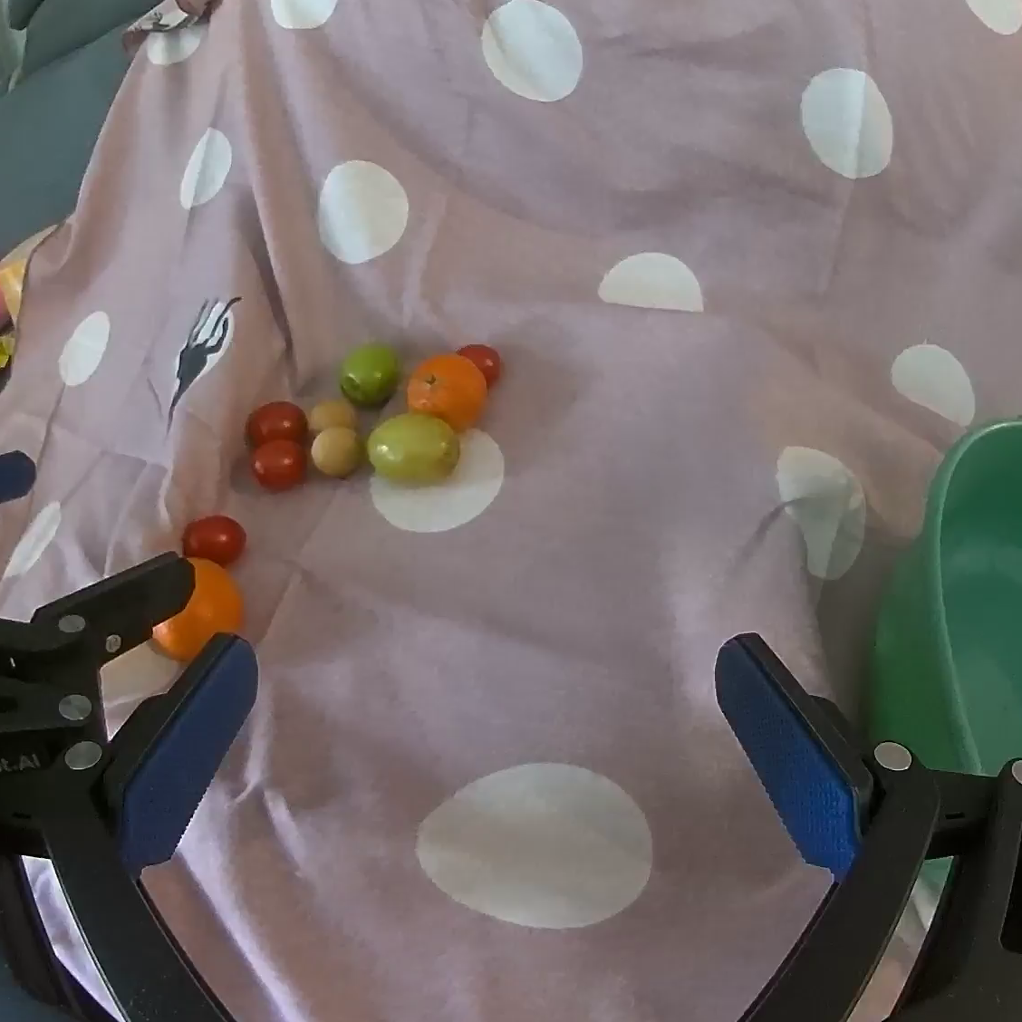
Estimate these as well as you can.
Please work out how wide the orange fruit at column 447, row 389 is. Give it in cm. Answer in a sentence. The orange fruit at column 447, row 389 measures 4.0 centimeters across.
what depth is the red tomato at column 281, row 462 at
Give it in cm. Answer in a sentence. The red tomato at column 281, row 462 lies at roughly 27.3 centimeters from the camera.
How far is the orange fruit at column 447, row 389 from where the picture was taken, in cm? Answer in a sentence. The orange fruit at column 447, row 389 sits 27.9 centimeters from the camera.
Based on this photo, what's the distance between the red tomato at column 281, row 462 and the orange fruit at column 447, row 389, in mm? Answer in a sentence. The distance from the red tomato at column 281, row 462 to the orange fruit at column 447, row 389 is 93 millimeters.
